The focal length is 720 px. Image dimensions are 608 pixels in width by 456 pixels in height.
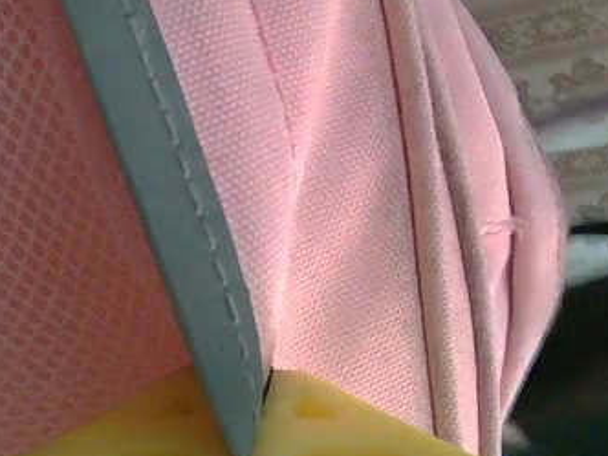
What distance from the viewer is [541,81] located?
73.1 cm

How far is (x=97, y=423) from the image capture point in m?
0.077

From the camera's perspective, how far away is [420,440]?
0.250 feet

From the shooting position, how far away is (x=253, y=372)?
0.258ft

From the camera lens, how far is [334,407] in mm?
83

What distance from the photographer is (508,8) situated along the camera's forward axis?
0.713 m

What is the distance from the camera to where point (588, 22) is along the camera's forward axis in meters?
0.694

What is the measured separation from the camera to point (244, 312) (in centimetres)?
7.9

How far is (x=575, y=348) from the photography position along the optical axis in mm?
212
